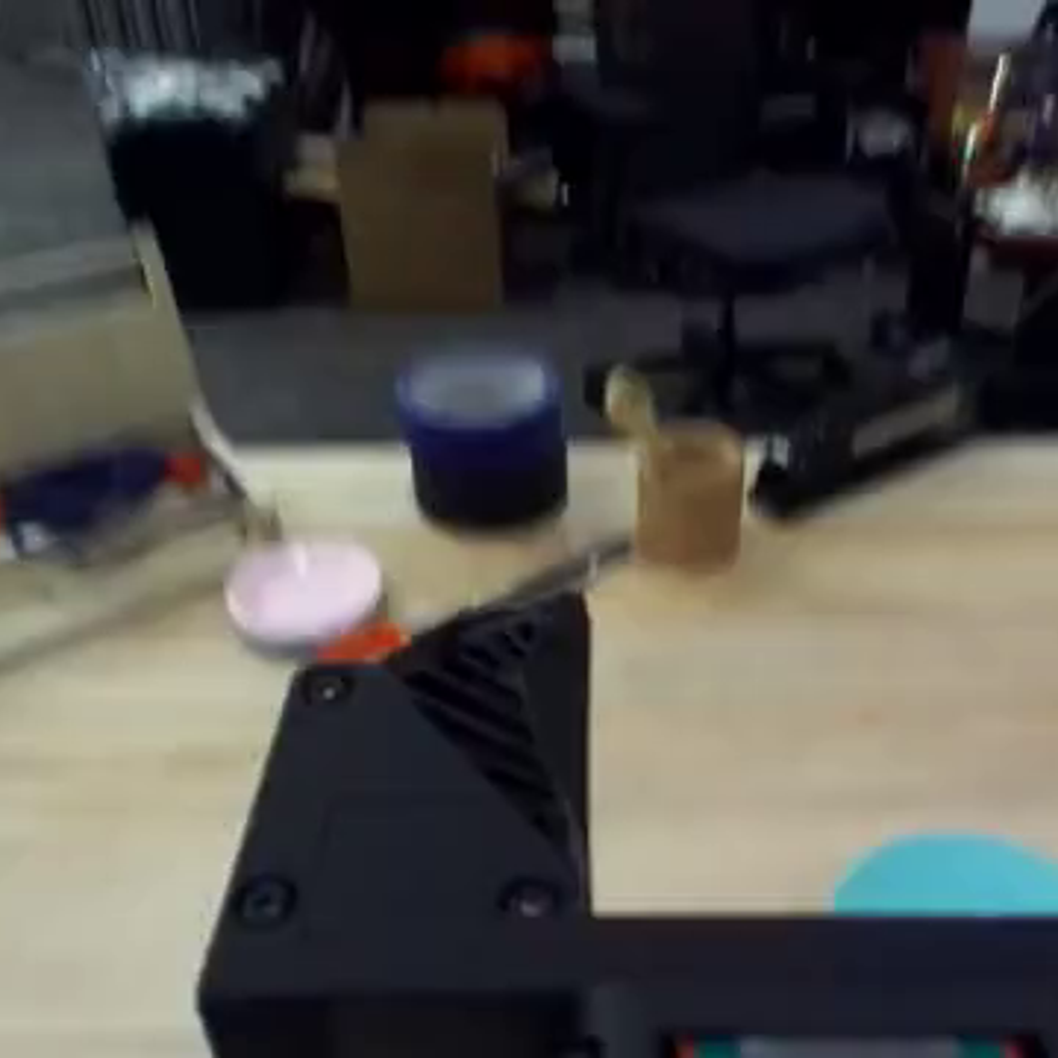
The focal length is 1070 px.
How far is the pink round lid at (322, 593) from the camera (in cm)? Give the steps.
True size ≈ 7.9 cm
Endpoints: (227, 593), (380, 593)
Size in the image = 380 - 227 = 153 px
Depth = focal length * true size / size in the image = 1070 * 7.9 / 153 = 55.2 cm
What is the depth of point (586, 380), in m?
2.828
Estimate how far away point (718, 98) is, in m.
2.357
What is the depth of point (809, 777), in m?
0.467
